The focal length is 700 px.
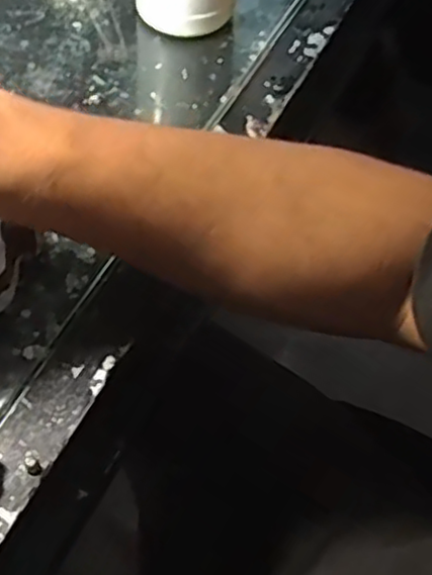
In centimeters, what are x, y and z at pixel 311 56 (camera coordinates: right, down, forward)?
(6.3, -15.6, 47.3)

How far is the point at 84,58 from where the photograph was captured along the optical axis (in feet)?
1.487

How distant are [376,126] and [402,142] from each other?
0.235ft

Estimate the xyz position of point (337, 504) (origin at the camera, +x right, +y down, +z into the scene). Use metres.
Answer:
(0.093, 0.170, 0.571)

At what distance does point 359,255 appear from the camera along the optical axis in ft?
1.075

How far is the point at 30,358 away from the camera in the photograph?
34.3cm

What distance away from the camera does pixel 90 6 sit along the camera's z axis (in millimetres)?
483

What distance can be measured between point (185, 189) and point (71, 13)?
0.805 ft

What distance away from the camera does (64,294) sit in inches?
14.24

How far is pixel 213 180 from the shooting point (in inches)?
12.08

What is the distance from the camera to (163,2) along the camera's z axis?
453 mm

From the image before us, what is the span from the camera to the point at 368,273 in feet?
1.095

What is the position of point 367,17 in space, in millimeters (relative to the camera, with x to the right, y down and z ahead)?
(252, -457, 1193)

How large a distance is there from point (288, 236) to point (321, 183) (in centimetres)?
3.0

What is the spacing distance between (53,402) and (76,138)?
5.11 inches

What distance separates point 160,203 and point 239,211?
3.7 centimetres

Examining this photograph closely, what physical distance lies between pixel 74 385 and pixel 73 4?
0.289m

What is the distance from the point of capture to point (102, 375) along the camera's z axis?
0.343 metres
